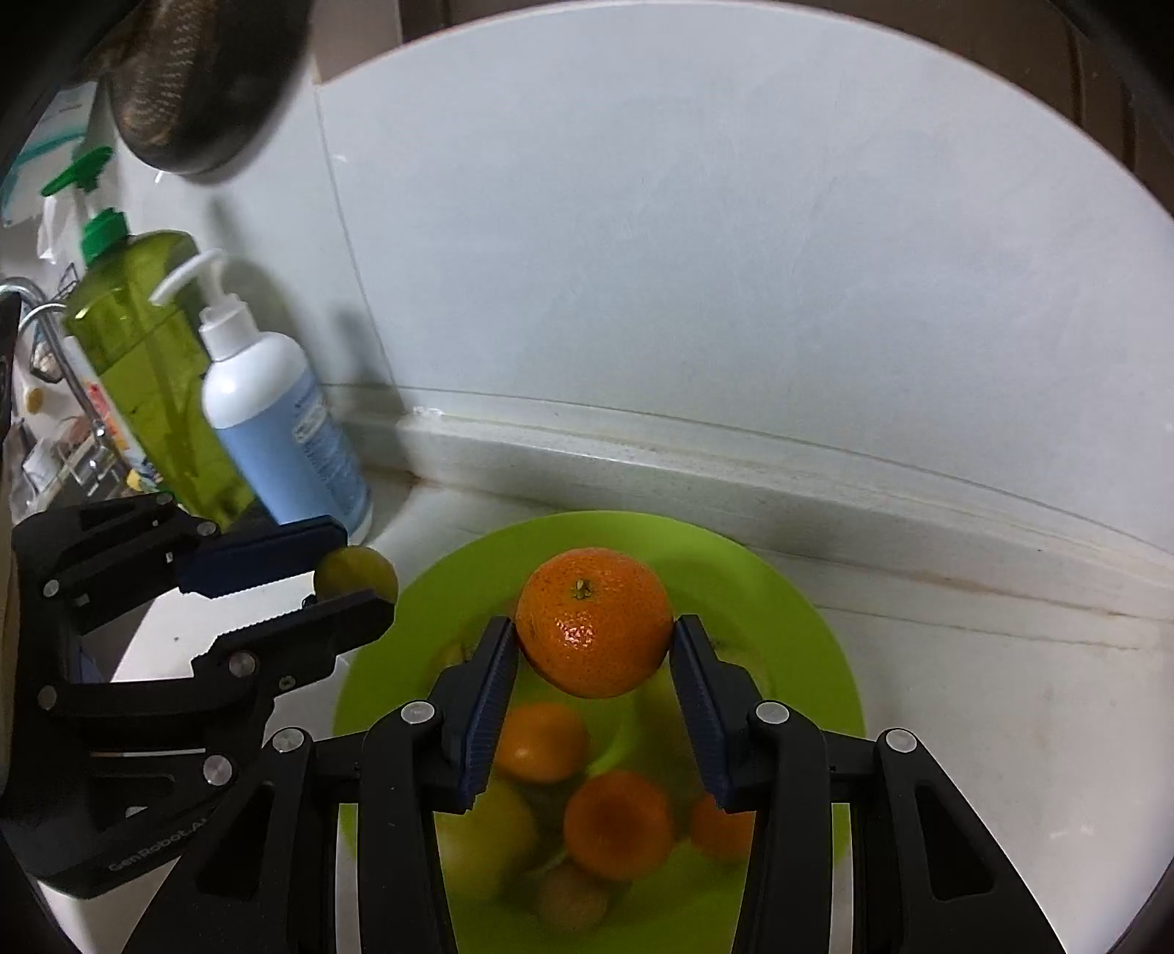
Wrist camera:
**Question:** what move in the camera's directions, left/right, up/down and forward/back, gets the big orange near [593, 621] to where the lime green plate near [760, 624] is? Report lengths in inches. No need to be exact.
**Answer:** right: 3 inches / down: 1 inch / forward: 3 inches

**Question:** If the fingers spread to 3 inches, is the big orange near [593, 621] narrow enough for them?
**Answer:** yep

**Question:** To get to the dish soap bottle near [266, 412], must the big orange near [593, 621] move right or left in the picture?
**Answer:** left

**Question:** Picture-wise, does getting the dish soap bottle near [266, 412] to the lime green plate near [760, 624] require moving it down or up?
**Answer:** down

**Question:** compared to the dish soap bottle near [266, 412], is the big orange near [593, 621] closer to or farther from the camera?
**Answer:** closer

